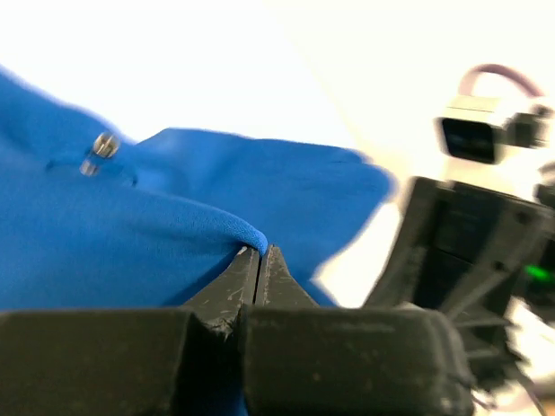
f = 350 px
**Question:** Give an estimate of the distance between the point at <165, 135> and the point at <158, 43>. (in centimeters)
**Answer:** 18.7 cm

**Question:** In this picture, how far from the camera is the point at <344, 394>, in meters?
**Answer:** 0.029 m

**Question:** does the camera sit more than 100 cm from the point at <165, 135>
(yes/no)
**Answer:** no

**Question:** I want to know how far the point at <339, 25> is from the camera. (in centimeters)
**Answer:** 69.7 cm

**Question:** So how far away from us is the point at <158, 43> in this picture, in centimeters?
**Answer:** 51.6 cm

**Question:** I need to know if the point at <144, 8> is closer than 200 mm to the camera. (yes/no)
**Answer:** no

